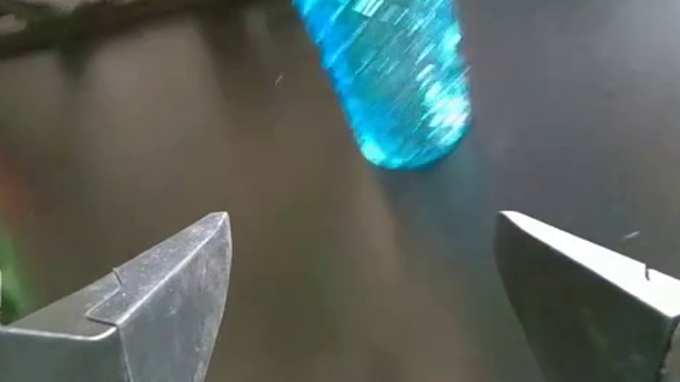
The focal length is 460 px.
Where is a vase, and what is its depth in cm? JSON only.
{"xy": [385, 26], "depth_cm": 16.2}
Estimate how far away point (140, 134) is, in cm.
29.1
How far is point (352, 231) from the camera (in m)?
0.20
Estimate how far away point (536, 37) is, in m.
0.24
